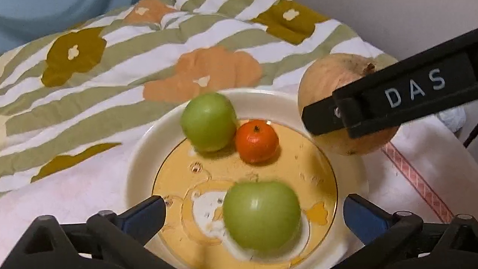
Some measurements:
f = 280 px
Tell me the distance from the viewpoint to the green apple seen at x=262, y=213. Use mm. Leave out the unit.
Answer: 170
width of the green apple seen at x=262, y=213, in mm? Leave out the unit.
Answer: 51
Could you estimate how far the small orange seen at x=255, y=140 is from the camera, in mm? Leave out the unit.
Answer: 240
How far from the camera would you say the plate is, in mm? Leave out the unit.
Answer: 207
